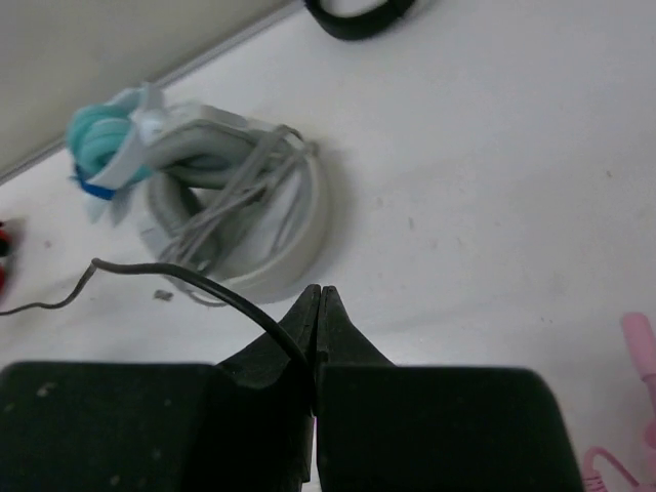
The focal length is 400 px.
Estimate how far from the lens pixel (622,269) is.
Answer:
0.269 m
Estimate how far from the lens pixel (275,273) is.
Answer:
0.333 m
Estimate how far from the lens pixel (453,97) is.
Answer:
0.366 m
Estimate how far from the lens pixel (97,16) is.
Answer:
0.511 m
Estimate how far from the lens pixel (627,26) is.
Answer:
0.319 m
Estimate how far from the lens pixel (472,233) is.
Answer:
0.320 m
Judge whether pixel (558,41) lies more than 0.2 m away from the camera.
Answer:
yep
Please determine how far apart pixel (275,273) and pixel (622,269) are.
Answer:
0.253 m
